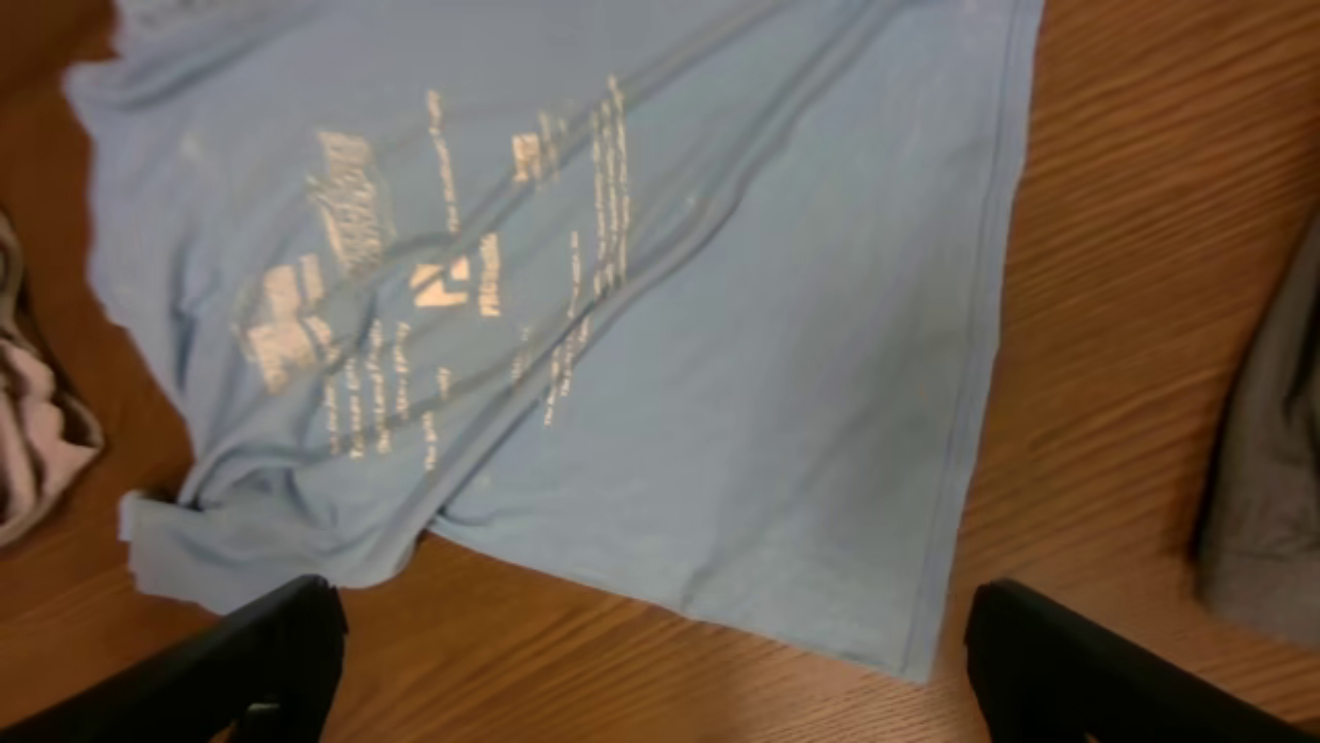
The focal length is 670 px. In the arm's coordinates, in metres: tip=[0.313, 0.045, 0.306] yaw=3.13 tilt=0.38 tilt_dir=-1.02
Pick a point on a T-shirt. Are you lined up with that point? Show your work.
T-shirt: at (547, 259)
Where the gripper would land: (767, 370)
Gap right in the picture ≈ -0.142 m
Gap up in the picture ≈ 0.067 m
Picture right, in the arm's axes = (cos(yaw), sin(yaw)) = (cos(3.13), sin(3.13)) = (-1.000, 0.012)
Picture up, in the arm's axes = (-sin(yaw), cos(yaw)) = (-0.012, -1.000)
Move = gap right × picture right + gap up × picture up = -0.142 × (-1.000, 0.012) + 0.067 × (-0.012, -1.000) = (0.141, -0.069) m
New position = tip + move = (0.313, 0.045) + (0.141, -0.069) = (0.454, -0.024) m
Length of the move = √(0.141² + (-0.069)²) = 0.157 m
Lined up (within 0.02 m)? 0.157 ≥ 0.02, so no
